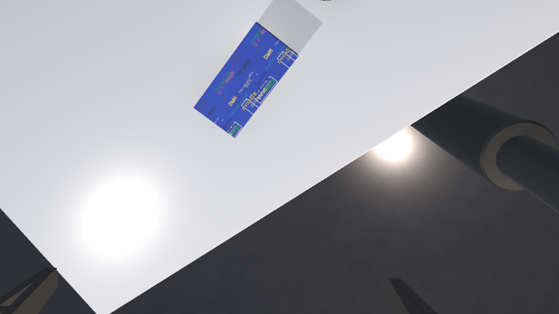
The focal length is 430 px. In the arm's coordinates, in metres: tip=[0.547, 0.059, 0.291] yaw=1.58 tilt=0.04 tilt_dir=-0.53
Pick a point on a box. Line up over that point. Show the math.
Box: pixel (245, 80)
Spot straight below the gripper: (255, 94)
Gap right in the image ≈ -0.010 m
Gap up in the image ≈ 0.015 m
Image right, in the arm's axes = (cos(yaw), sin(yaw)) = (cos(1.58), sin(1.58)) = (-0.009, 1.000)
Image up, in the arm's axes = (-sin(yaw), cos(yaw)) = (-1.000, -0.009)
Move = gap right * image right + gap up * image up = -0.010 * (-0.009, 1.000) + 0.015 * (-1.000, -0.009) = (-0.015, -0.010) m
New position = tip + move = (0.547, 0.059) + (-0.015, -0.010) = (0.532, 0.049) m
Length of the move = sqrt((-0.015)^2 + (-0.010)^2) = 0.018 m
Already lined up (within 0.02 m)? 0.018 < 0.02, so yes
